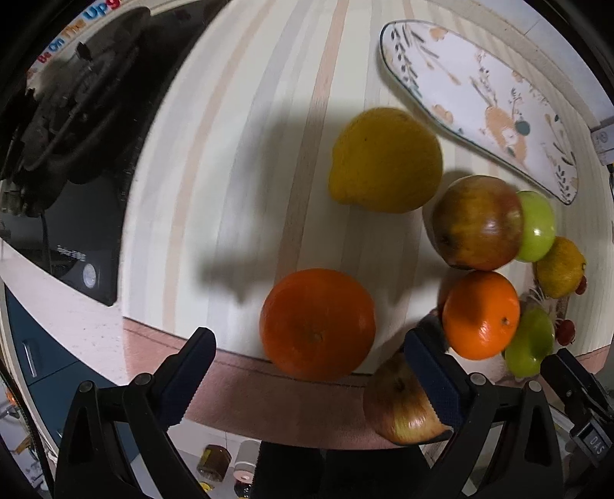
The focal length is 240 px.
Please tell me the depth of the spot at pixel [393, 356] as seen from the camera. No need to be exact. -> 5in
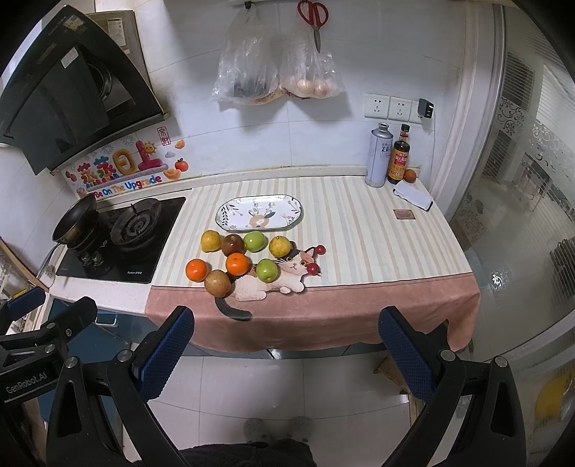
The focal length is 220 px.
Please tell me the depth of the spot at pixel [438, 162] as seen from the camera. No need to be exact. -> 27in
